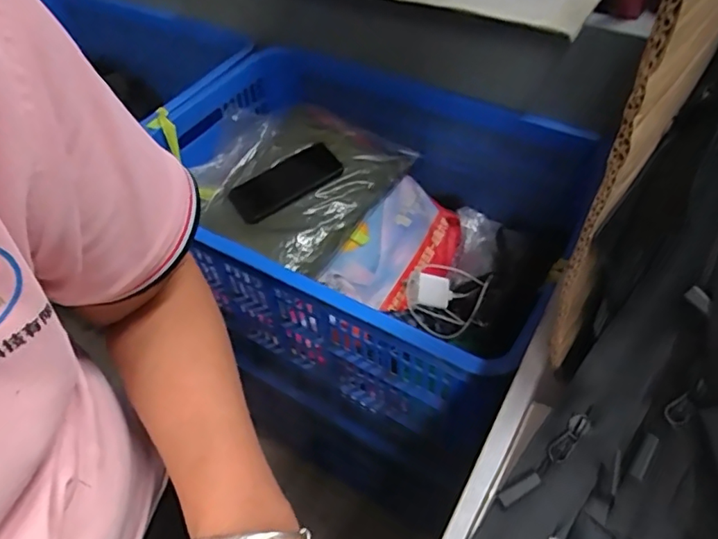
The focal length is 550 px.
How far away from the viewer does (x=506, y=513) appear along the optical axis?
288 mm

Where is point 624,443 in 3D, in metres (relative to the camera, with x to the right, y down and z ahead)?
(0.137, 0.090, 0.289)

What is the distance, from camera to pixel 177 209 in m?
0.327

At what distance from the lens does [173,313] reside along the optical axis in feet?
1.196

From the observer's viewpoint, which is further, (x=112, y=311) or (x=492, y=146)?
(x=492, y=146)

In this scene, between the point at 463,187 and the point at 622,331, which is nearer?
the point at 622,331

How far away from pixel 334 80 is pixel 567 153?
384 millimetres

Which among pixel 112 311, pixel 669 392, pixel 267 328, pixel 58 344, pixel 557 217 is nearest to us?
pixel 58 344

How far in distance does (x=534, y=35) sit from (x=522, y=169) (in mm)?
227

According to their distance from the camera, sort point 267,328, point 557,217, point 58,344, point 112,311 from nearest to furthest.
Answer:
point 58,344, point 112,311, point 267,328, point 557,217

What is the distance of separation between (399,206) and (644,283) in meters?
0.601

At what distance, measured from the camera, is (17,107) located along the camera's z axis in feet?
0.666

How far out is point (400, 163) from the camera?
871mm

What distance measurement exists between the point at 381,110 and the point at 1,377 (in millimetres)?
750

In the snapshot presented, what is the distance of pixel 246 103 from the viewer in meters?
0.943

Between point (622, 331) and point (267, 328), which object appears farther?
point (267, 328)

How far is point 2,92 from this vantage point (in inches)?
7.76

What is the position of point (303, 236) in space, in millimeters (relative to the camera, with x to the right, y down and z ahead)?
(-79, -47, 788)

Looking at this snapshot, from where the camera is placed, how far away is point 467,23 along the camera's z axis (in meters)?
0.672

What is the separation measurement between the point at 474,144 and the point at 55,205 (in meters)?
0.707

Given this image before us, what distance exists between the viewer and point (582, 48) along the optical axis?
62.3 centimetres

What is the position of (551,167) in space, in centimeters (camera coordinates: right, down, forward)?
(27.5, -14.7, 79.9)

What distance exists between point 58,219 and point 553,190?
0.726 m
